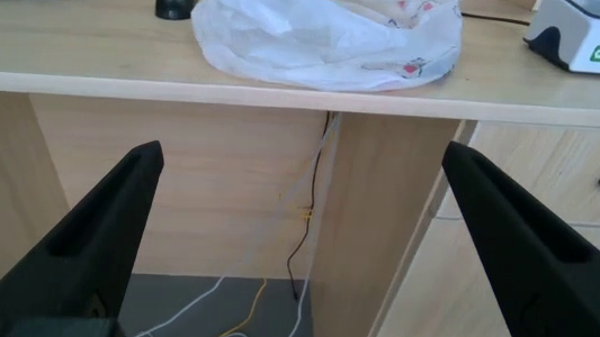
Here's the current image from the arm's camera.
Q1. The surface at (295, 174) is further than the surface at (411, 45) by how much?
A1. Estimated 0.632 metres.

Q2. Looking at this photo, what's the depth of the surface at (436, 105)?
A2. I'd estimate 0.344 metres.

Q3. Work out how far the surface at (411, 199) is from the camera's viewpoint.
A3. The surface at (411, 199) sits about 0.479 metres away.

Q4. How much distance lies between the surface at (296, 123) and the surface at (106, 306), point to point?
A4. I'd say 0.776 metres.

Q5. How far apart, point to point, are the surface at (406, 304) and the surface at (411, 199)?
A5. It's about 0.164 metres.

